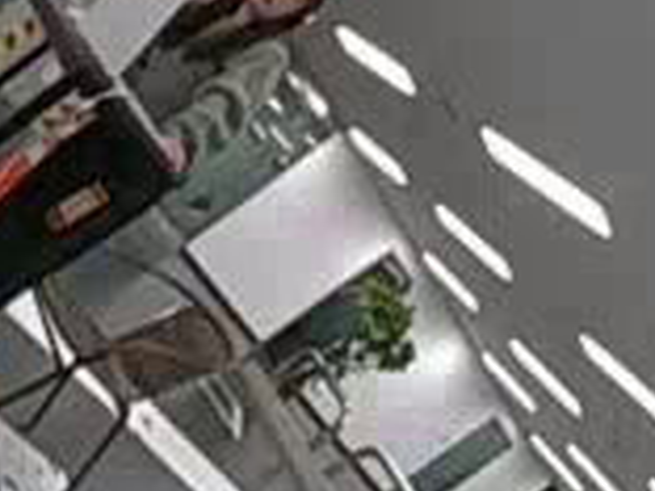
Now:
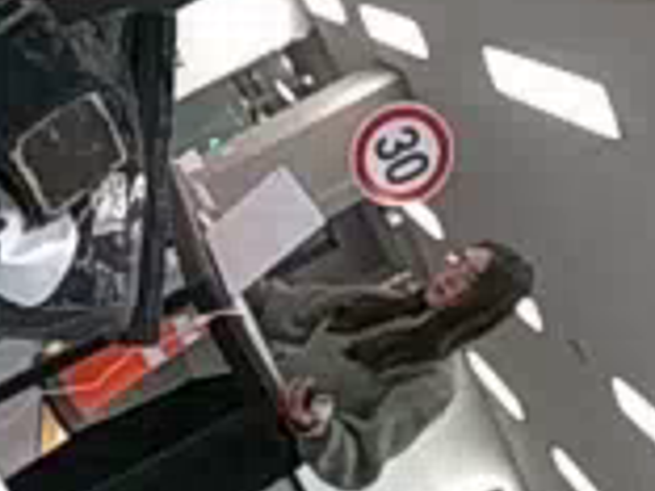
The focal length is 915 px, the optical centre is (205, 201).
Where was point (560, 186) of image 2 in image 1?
out of view
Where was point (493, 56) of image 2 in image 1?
out of view
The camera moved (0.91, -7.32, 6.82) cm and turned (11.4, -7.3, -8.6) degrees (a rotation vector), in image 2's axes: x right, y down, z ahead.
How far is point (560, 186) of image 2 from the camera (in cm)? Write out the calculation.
Same point in image 1: out of view, so can't triangulate
Depth by eye ~ 484.3 cm
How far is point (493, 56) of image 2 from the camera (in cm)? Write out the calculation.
Same point in image 1: out of view, so can't triangulate
Depth by eye ~ 480.6 cm
